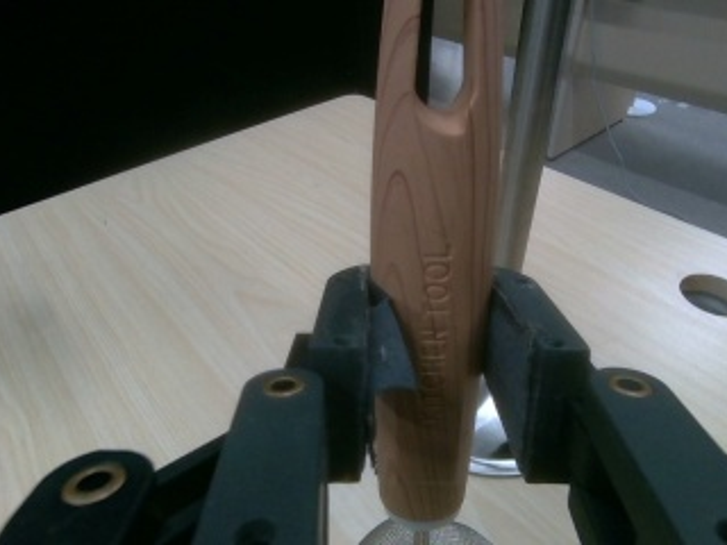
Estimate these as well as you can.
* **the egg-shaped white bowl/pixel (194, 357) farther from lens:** Not in frame.
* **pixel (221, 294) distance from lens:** 40 cm.
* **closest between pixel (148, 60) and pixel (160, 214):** Pixel (160, 214).
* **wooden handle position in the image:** (441, 228)
